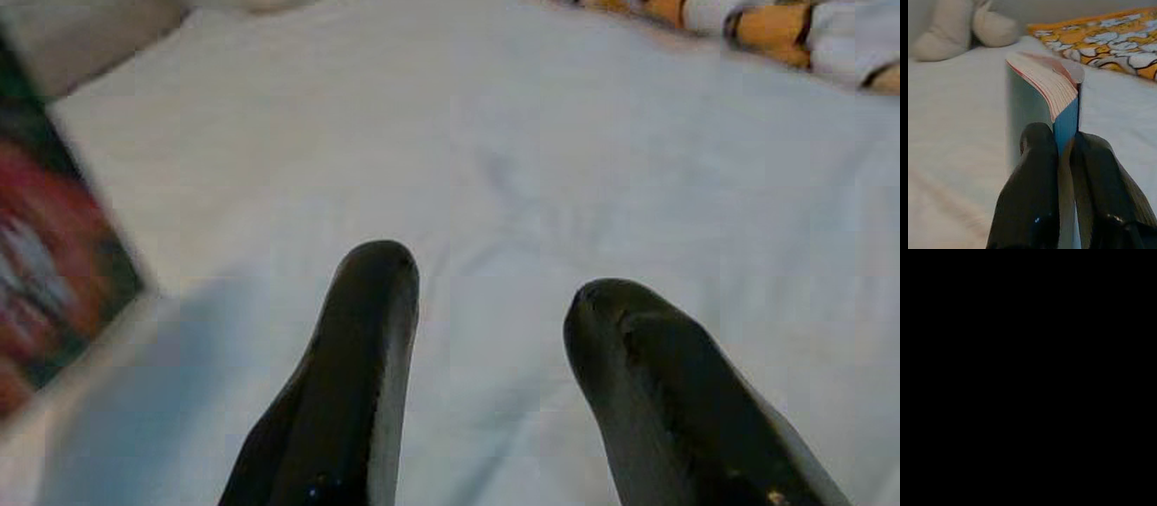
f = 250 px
Query: Let me know the depth of the spot at pixel column 1124, row 17.
Result: 120.2 centimeters
Query: How far is the thin book at column 1042, row 99 from me, looking through this camera?
Result: 11.1 centimeters
Query: Is distance camera to the spot at pixel column 1058, row 84 smaller than 22 centimeters?
Result: yes
Query: The spot at pixel column 950, row 203 is how far from the thin book at column 1042, row 99?
Result: 30.5 centimeters
Query: From the camera's point of view, is the spot at pixel column 975, row 246 more than 50 centimeters away?
Result: no
